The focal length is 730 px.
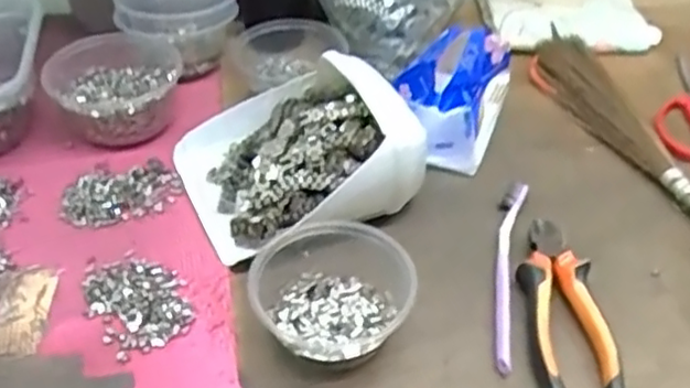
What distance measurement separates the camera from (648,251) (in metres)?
0.560

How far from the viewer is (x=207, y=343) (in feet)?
1.584

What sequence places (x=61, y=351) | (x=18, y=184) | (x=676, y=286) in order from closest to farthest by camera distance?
1. (x=61, y=351)
2. (x=676, y=286)
3. (x=18, y=184)

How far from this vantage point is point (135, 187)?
1.902 ft

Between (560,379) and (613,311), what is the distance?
8.2cm

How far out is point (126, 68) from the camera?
65.5cm

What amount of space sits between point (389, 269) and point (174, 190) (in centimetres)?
19.6

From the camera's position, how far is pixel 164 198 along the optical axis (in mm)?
583

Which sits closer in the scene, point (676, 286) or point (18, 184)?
point (676, 286)

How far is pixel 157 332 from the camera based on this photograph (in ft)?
1.589

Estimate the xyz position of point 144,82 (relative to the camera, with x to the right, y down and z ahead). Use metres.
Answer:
(-0.184, -0.103, 0.670)

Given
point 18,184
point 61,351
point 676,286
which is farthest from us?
point 18,184

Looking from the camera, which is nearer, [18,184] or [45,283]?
[45,283]

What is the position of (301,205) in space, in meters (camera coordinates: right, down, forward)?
(-0.033, 0.009, 0.544)

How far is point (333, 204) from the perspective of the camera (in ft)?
1.723

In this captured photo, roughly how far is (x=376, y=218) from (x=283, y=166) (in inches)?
3.33

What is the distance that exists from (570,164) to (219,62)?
0.343 metres

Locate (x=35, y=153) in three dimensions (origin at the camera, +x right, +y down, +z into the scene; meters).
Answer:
(-0.262, -0.034, 0.617)

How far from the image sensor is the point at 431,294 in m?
0.530

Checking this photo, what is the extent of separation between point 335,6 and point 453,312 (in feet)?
1.145

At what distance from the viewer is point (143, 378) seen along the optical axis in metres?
0.462

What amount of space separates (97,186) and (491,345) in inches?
12.82

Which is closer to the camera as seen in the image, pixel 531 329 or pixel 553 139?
pixel 531 329
